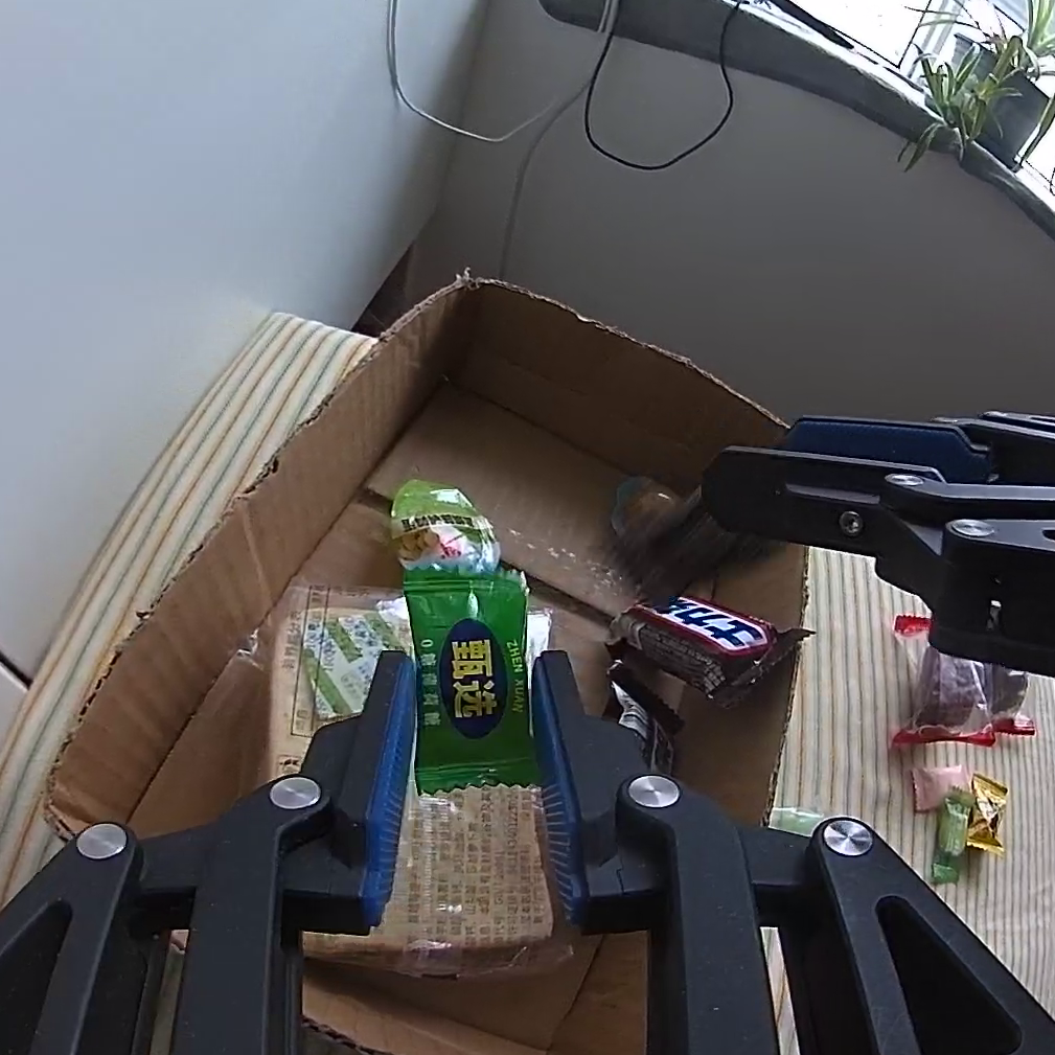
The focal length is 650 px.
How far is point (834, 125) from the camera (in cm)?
45.6
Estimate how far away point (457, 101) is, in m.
0.521
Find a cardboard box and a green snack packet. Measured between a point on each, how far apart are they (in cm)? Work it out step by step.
Cardboard box: pixel (494, 392), depth ~ 29.7 cm
Green snack packet: pixel (464, 619), depth ~ 12.4 cm
Difference across the image ~ 7.6 cm
Depth difference = 29.7 - 12.4 = 17.3 cm
Straight-line distance = sqrt(difference across the image**2 + depth difference**2) = sqrt(7.6**2 + 17.3**2) = 18.9 cm
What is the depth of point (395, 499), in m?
0.237
